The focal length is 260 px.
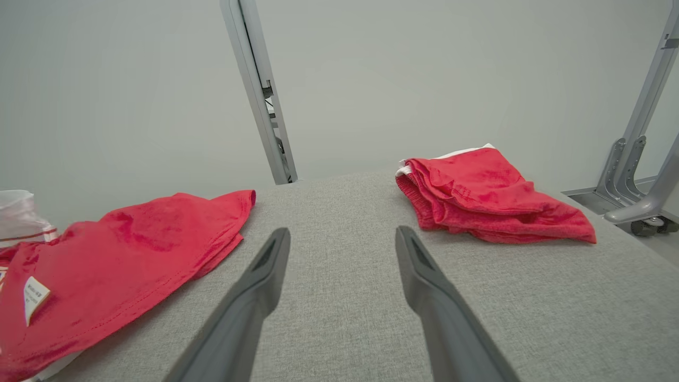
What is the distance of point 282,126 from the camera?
0.679 m

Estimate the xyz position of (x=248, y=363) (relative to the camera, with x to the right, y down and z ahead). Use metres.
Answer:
(-0.022, 0.044, 0.065)

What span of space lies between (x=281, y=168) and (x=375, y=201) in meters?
0.449

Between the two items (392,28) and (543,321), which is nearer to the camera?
(543,321)

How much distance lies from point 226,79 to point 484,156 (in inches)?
22.44

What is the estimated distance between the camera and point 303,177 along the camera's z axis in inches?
29.43

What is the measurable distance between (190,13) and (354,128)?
44.1 centimetres

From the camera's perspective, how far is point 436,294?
0.246ft

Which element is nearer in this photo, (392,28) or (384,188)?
(384,188)

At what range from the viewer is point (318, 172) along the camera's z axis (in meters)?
0.745

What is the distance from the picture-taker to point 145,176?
0.691m

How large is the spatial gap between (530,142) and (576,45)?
10.12 inches

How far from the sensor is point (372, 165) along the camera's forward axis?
741 mm

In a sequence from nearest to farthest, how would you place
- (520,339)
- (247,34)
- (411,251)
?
(411,251) < (520,339) < (247,34)

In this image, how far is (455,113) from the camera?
68.5 cm

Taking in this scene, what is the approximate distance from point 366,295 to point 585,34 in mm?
844

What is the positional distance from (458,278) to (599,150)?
898 millimetres

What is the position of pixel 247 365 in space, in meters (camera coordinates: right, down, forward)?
(-0.023, 0.044, 0.064)

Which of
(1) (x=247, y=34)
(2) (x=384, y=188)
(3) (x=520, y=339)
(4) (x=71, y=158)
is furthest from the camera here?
(4) (x=71, y=158)

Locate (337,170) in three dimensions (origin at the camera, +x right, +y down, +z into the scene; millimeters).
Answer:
(0, -57, 744)

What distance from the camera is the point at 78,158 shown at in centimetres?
65.0

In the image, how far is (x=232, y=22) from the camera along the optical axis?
22.14 inches

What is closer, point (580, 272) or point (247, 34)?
point (580, 272)
